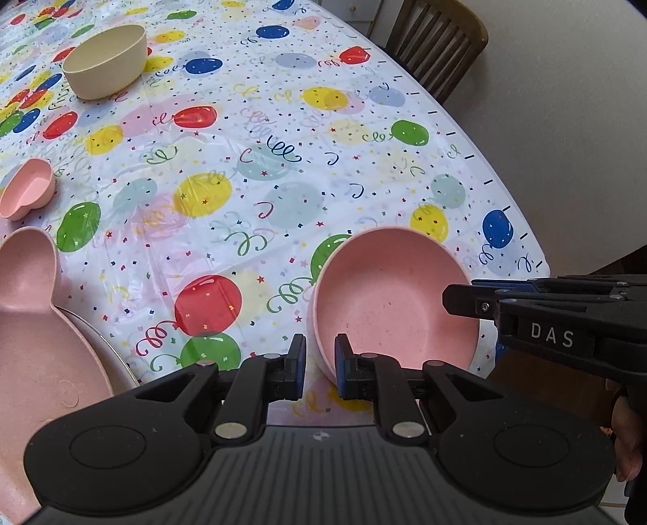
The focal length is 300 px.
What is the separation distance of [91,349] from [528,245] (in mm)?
410

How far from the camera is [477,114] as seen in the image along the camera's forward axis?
846 mm

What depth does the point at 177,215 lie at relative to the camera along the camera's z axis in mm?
219

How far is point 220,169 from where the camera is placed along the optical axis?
0.242 m

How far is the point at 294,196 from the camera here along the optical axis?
24.6 cm

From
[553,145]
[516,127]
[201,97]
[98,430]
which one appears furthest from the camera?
[516,127]

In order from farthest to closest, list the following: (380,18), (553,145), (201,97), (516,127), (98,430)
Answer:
1. (380,18)
2. (516,127)
3. (553,145)
4. (201,97)
5. (98,430)

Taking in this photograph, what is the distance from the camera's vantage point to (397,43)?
91.0cm

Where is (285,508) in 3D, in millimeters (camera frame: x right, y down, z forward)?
(-6, 40, 38)

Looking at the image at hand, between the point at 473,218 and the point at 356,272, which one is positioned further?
the point at 473,218

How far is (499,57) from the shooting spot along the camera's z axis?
2.121ft

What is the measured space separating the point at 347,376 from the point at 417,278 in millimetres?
114

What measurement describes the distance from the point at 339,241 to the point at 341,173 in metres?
0.070

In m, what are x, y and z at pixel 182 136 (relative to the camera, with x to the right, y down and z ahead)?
(-0.129, -0.125, 0.245)

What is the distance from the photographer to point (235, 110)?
0.879 ft

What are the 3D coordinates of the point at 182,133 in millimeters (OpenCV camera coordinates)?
(-131, -130, 246)

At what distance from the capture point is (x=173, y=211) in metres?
0.219

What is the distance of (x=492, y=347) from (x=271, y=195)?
23.6cm

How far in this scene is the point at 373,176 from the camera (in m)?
0.271

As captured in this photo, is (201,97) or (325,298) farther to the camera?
(201,97)

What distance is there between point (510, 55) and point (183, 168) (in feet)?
3.208

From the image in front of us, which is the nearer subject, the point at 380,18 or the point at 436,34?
the point at 436,34

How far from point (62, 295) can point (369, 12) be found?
1317 mm
